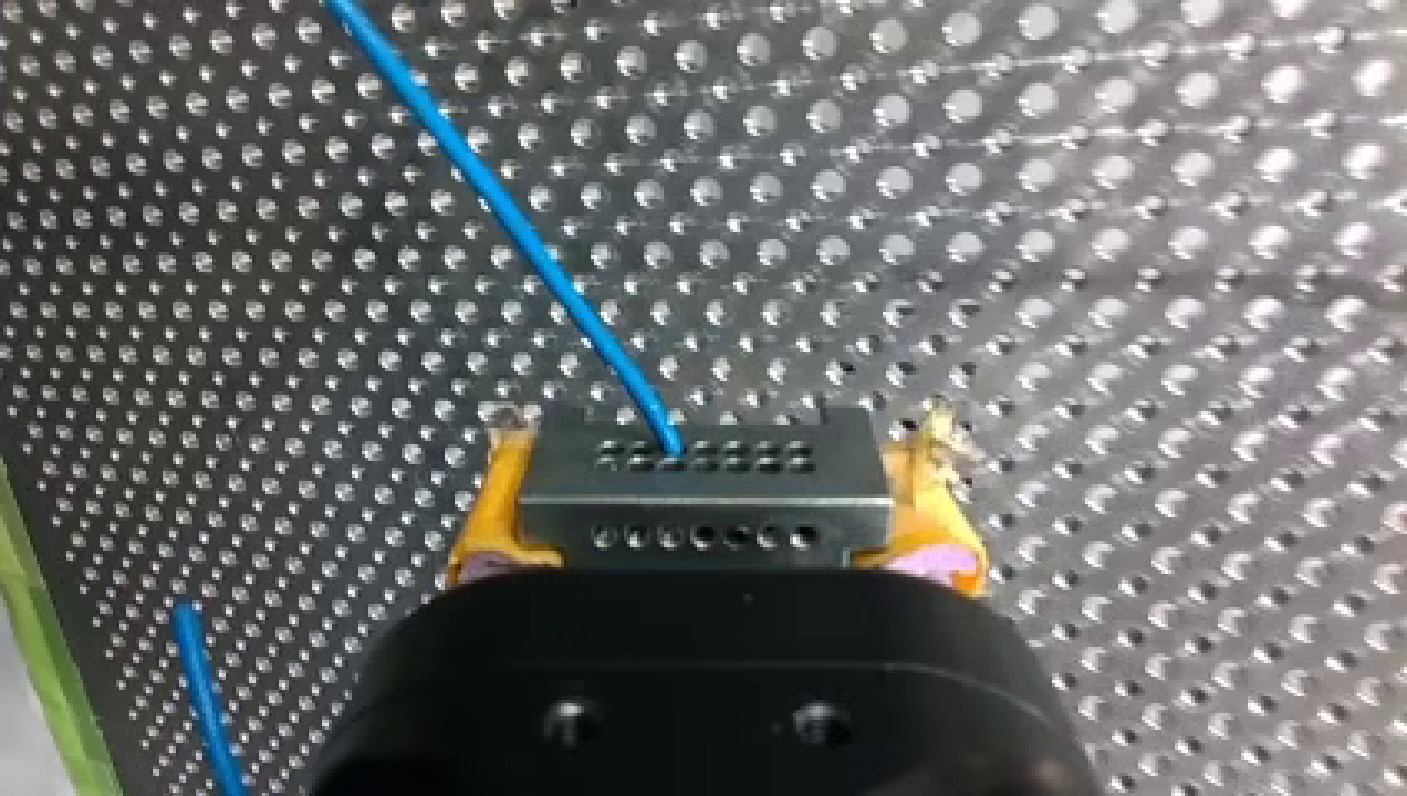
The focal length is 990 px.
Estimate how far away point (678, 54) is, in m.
0.302
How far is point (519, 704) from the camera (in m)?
0.074
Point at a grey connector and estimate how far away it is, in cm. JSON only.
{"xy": [698, 475], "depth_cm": 11.7}
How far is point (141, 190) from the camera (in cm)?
40.0
